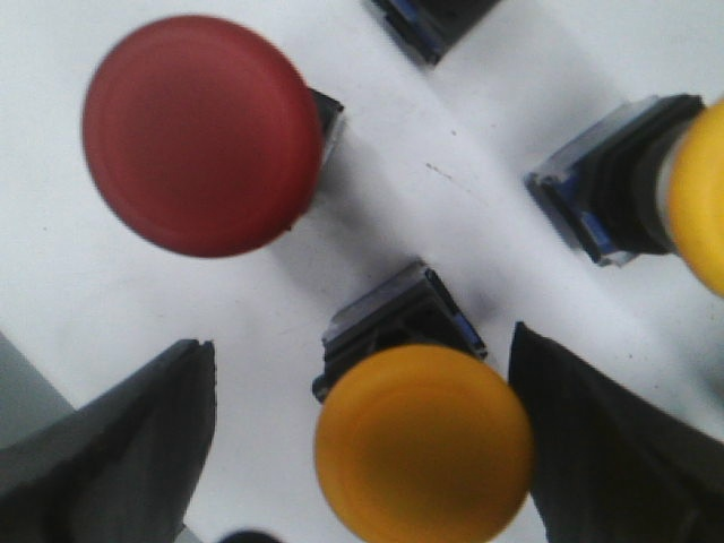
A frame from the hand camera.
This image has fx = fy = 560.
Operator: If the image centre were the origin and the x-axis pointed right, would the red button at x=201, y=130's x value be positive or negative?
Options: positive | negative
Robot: negative
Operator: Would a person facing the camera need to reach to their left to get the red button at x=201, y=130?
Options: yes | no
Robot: no
